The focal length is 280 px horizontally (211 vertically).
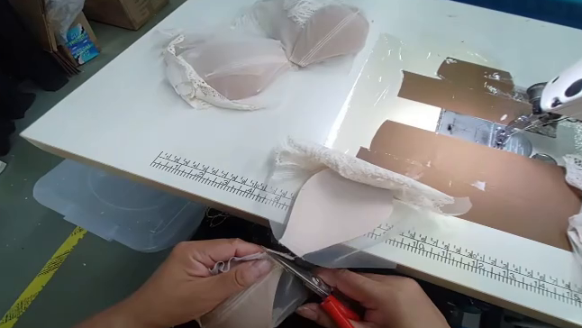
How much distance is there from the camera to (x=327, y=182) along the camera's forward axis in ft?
0.85

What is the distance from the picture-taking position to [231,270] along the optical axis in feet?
0.65

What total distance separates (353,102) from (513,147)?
179 millimetres

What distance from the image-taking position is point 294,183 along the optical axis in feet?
0.87

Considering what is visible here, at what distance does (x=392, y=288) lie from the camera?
0.21 m

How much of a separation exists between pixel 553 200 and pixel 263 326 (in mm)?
313

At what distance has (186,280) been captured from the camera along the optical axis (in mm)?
189

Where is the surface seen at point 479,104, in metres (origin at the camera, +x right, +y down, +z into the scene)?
(0.215, -0.089, 0.374)

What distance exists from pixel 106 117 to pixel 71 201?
0.55 m

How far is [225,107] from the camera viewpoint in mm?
303

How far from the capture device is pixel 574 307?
25.2cm

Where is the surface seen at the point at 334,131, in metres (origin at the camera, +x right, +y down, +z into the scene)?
(0.043, -0.045, 0.316)

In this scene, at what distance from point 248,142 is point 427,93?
232 millimetres

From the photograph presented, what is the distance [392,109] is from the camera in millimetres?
347

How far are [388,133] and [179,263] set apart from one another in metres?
0.26

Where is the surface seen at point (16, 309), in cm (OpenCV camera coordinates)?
(-86.0, 60.6, 73.5)

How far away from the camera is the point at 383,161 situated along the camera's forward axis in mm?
302

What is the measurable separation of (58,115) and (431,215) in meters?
0.39
